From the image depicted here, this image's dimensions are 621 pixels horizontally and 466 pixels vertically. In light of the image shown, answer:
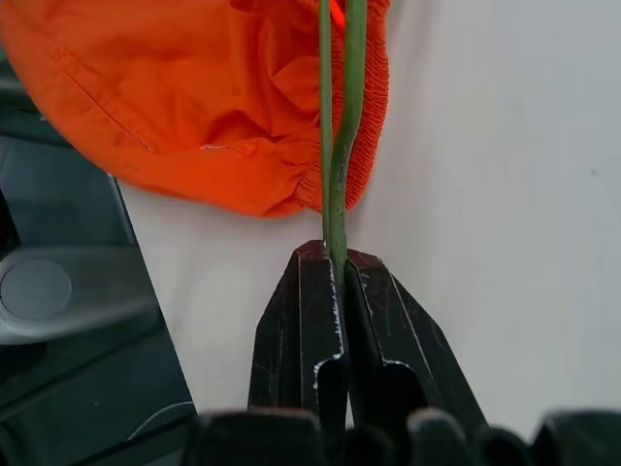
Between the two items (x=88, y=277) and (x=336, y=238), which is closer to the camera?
(x=336, y=238)

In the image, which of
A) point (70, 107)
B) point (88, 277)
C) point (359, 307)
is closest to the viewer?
point (359, 307)

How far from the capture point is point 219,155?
0.218m

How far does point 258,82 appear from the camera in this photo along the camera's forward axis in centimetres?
22.7

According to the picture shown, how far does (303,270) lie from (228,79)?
0.610 ft

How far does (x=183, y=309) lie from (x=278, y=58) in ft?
0.537

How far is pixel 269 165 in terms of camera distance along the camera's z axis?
21.9 cm

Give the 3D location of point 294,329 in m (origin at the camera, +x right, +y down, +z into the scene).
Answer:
(-0.002, 0.016, 0.064)

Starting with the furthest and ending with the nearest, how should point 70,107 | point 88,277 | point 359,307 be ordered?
point 88,277 > point 70,107 > point 359,307

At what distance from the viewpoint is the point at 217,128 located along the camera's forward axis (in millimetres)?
225

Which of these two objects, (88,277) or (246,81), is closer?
(246,81)

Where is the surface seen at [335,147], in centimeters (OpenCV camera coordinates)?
(0.6, -1.9, 8.3)

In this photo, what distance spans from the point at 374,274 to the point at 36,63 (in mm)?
246

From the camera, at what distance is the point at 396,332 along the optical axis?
0.063 metres

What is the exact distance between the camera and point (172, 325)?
0.785 feet

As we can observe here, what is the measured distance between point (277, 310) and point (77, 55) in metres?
0.226

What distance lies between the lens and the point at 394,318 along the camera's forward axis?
6.5 cm

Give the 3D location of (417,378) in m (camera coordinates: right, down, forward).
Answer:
(0.017, 0.022, 0.057)

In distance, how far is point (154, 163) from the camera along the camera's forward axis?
215mm

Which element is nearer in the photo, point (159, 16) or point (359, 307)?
point (359, 307)

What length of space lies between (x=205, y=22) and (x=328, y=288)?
0.211 meters

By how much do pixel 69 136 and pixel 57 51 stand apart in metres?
0.050

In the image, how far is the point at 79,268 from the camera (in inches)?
15.76
